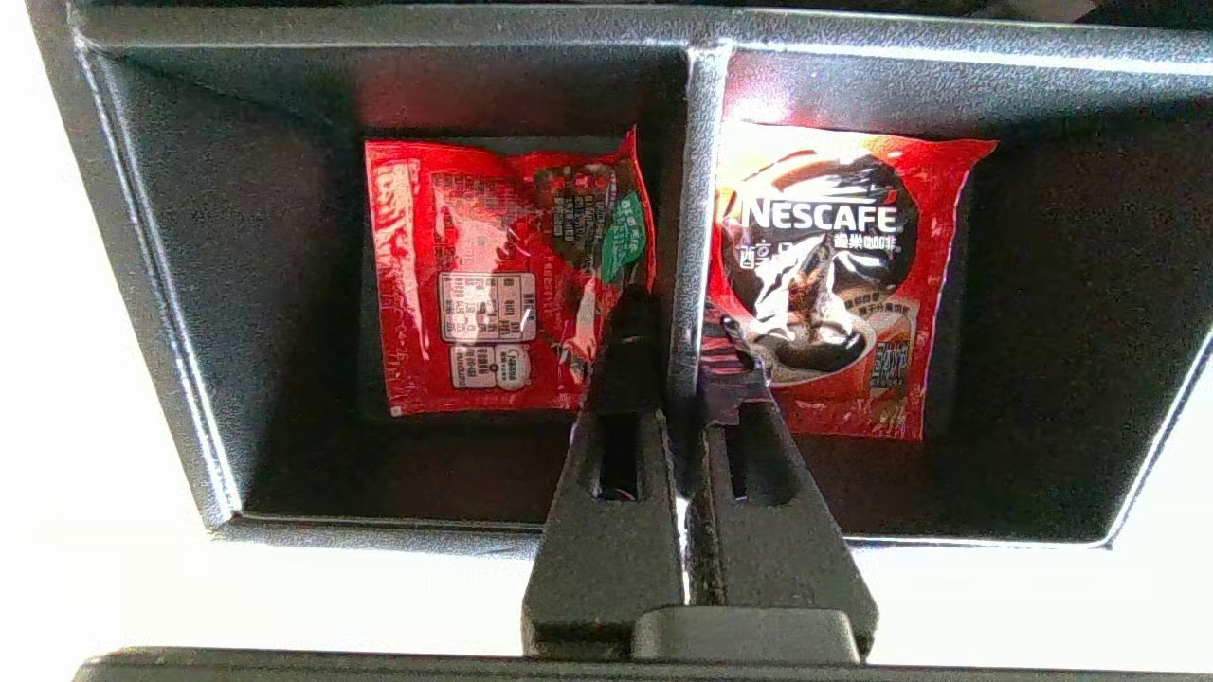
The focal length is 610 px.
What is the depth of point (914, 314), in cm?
17.2
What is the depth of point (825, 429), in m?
0.179
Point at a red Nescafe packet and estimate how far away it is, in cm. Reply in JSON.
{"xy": [512, 235], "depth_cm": 16.4}
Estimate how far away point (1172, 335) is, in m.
0.123
